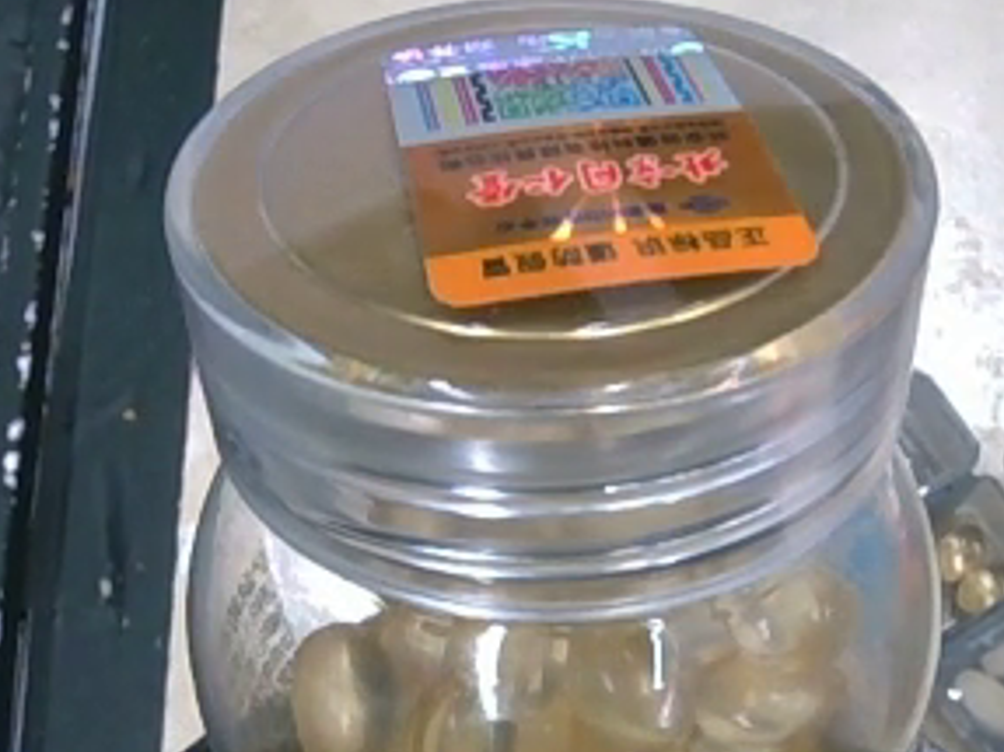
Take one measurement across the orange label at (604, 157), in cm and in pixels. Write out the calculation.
Actual span ≈ 1.8 cm
Edge pixels: (407, 182), (764, 138)
Span in pixels = sqrt((764 - 407)^2 + (182 - 138)^2) = 360 px
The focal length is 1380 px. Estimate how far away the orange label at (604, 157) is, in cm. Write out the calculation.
Distance = focal length * actual span / span in pixels = 1380 * 1.8 / 360 = 6.9 cm
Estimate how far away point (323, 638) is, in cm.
7.6
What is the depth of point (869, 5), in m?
0.359
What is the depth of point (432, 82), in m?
0.075
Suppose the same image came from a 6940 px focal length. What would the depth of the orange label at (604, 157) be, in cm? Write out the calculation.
Distance = focal length * actual span / span in pixels = 6940 * 1.8 / 360 = 34.7 cm
